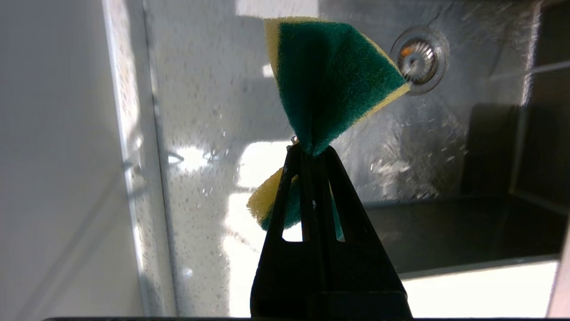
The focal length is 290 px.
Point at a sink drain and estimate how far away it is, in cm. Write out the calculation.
Position in the image: (418, 54)
Endpoints: (408, 30), (437, 83)
Span in pixels = sqrt((437 - 408)^2 + (83 - 30)^2) = 60 px
Physical span ≈ 10.5 cm
Depth = focal length * physical span / span in pixels = 290 * 10.5 / 60 = 50.8 cm
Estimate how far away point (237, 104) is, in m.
0.278
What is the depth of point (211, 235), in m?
0.291
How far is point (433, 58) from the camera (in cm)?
50.2
